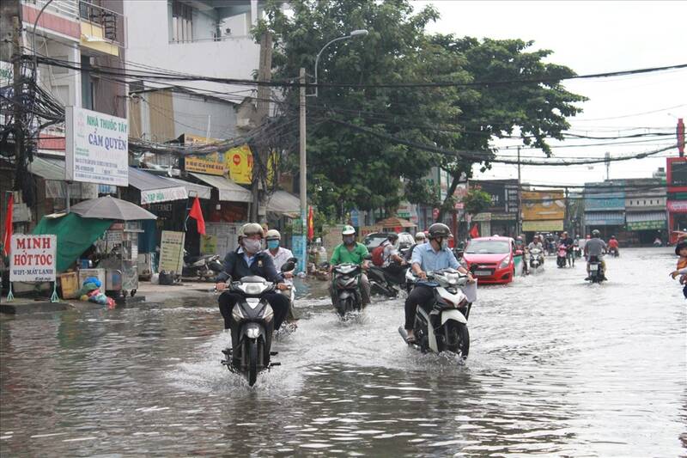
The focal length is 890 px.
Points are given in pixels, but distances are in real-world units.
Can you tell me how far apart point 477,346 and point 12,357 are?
20.1 ft

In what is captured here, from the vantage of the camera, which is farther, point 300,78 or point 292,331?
point 300,78

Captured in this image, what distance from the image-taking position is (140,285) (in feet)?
86.1

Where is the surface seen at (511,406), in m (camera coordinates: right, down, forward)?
(1.44, 1.53, 7.63)

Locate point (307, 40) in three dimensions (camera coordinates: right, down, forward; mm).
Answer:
(-1537, -7919, 37375)

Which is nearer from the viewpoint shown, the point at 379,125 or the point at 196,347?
the point at 196,347

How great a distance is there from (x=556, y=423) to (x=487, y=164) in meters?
41.8

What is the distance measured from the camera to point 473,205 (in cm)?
6100

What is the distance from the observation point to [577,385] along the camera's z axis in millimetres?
8734

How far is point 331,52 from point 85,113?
1828cm

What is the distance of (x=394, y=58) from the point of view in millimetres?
36812

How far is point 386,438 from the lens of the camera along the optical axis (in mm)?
6398

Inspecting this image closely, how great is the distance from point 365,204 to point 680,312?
68.1ft

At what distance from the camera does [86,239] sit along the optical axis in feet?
66.7

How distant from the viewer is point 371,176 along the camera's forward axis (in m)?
36.3

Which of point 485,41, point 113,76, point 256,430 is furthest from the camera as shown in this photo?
point 485,41

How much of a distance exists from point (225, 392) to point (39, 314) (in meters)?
10.5

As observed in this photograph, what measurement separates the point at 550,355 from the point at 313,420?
4.91 meters

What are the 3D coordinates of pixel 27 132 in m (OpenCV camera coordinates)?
(-7.21, -2.19, 20.22)

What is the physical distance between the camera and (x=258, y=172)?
29562mm

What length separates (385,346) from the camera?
11906mm

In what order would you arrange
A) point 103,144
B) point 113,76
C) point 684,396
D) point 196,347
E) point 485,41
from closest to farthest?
1. point 684,396
2. point 196,347
3. point 103,144
4. point 113,76
5. point 485,41

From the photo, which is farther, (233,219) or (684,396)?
(233,219)
